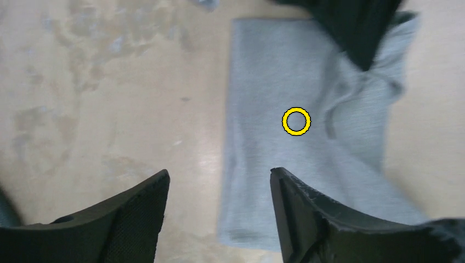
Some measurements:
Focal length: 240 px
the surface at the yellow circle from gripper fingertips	133 millimeters.
